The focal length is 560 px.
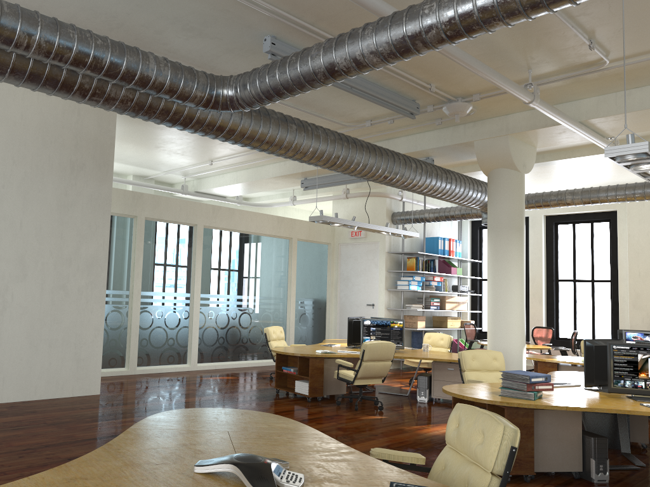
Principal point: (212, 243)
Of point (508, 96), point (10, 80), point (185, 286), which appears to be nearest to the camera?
point (10, 80)

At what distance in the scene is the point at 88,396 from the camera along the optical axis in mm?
8393

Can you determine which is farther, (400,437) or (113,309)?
(113,309)

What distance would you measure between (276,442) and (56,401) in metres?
5.29

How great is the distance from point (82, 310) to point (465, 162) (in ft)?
26.3

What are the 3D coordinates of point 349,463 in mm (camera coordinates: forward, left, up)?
(2987, -726, -1170)

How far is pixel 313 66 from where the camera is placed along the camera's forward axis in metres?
4.57

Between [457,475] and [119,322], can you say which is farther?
[119,322]

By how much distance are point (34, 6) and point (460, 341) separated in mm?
13553

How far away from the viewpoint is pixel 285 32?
6.05m

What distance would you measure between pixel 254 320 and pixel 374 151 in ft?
19.9

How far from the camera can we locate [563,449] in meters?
5.34

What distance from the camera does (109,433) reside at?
6.28 metres

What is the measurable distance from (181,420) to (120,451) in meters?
0.85

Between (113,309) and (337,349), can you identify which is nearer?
(337,349)

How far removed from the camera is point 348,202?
47.4 feet

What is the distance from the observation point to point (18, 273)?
783 cm

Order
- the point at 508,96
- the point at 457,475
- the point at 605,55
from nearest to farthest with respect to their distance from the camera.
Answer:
1. the point at 457,475
2. the point at 605,55
3. the point at 508,96

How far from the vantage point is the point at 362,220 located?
14.1m

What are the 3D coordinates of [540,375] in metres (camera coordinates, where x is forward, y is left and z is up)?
(5.39, -3.14, -1.26)

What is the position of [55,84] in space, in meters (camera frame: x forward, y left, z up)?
(4.93, 1.38, 1.39)

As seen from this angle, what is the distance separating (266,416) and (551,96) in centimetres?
633

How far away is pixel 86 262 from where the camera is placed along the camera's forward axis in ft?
27.9
